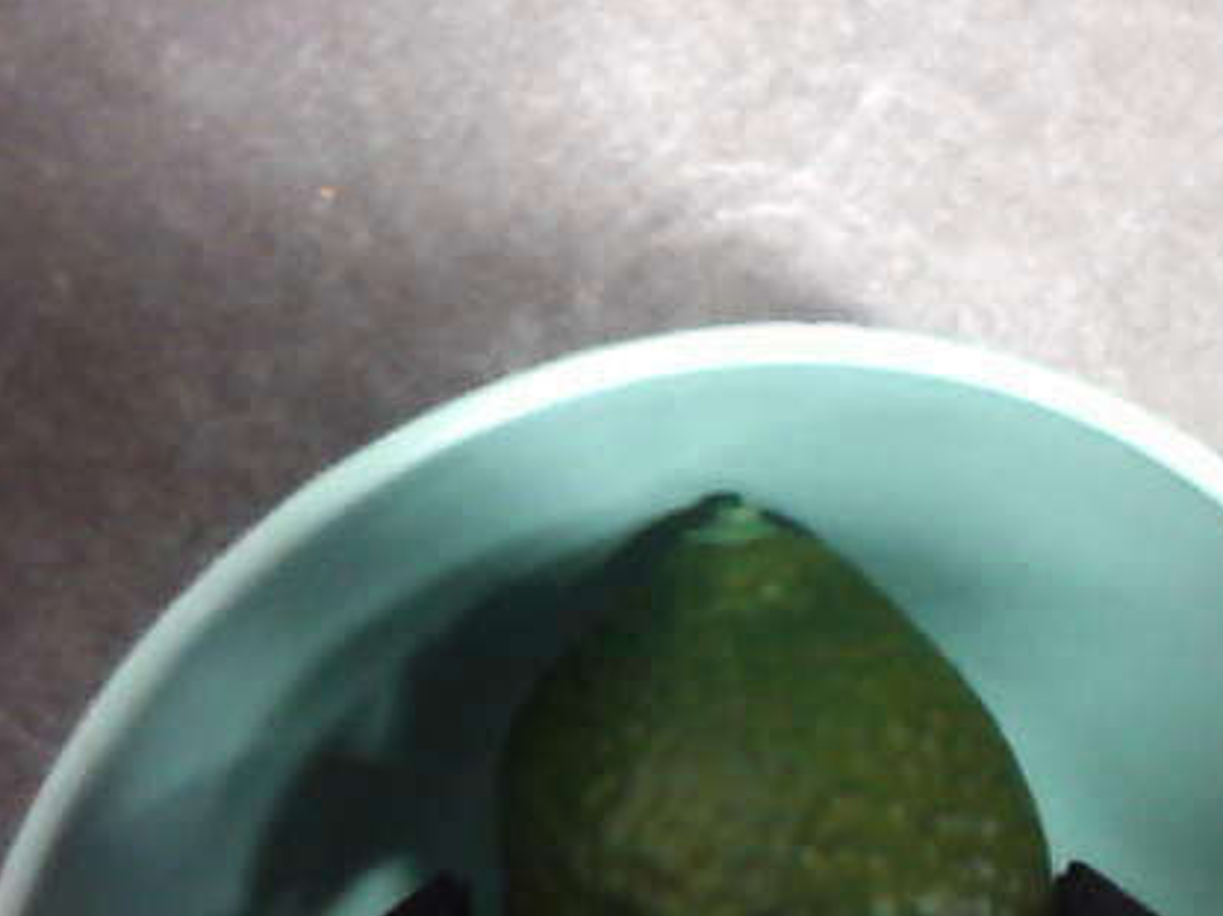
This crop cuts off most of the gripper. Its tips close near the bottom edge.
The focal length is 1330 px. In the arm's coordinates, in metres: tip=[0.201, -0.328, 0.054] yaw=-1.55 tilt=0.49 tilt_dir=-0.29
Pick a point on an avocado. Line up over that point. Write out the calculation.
Avocado: at (776, 849)
Spot straight below the gripper: (778, 909)
Offset right in the picture ≈ -0.004 m
Offset up in the picture ≈ 0.008 m
Picture right, in the arm's axes = (cos(yaw), sin(yaw)) = (cos(-1.55), sin(-1.55)) = (0.021, -1.000)
Picture up, in the arm's axes = (-sin(yaw), cos(yaw)) = (1.000, 0.021)
Move = offset right × picture right + offset up × picture up = -0.004 × (0.021, -1.000) + 0.008 × (1.000, 0.021) = (0.008, 0.004) m
Goal = tip + move = (0.201, -0.328) + (0.008, 0.004) = (0.209, -0.324) m
Length of the move = √(0.008² + 0.004²) = 0.009 m
Lined up already (within 0.02 m)? 0.009 < 0.02, so yes
